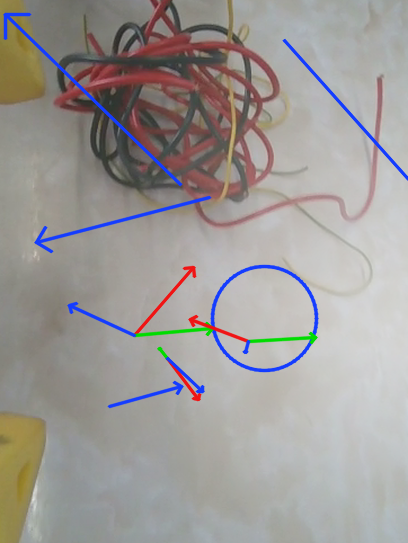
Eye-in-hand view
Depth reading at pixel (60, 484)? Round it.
Approx. 23 cm
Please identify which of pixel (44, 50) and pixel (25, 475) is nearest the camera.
Pixel (25, 475)
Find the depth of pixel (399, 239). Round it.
Approx. 30 cm
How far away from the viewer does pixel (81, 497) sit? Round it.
Approx. 23 cm
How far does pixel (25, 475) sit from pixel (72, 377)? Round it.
Approx. 16 cm
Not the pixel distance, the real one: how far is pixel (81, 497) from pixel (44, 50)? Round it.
Approx. 25 cm
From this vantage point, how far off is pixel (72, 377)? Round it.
Approx. 24 cm
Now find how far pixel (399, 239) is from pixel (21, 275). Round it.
Approx. 24 cm
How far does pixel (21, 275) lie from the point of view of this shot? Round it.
Approx. 24 cm
